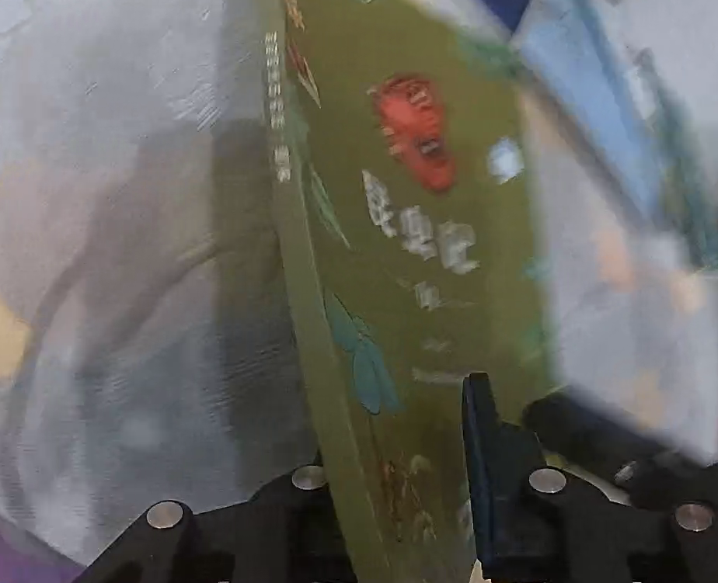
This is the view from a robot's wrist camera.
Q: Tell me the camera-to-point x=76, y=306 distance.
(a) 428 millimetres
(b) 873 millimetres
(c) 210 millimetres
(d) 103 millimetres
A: d
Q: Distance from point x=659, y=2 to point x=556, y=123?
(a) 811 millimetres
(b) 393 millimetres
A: b
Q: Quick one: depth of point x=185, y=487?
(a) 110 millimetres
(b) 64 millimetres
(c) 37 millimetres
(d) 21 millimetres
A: a
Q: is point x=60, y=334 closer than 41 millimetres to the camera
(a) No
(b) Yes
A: a
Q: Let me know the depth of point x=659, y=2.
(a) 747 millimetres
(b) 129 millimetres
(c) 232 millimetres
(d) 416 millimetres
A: d
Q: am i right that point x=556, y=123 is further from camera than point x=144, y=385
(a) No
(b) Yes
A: b
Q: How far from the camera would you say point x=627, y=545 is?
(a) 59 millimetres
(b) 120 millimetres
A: a
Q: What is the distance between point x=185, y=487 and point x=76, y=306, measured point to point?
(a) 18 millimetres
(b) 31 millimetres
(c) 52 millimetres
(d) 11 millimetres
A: c
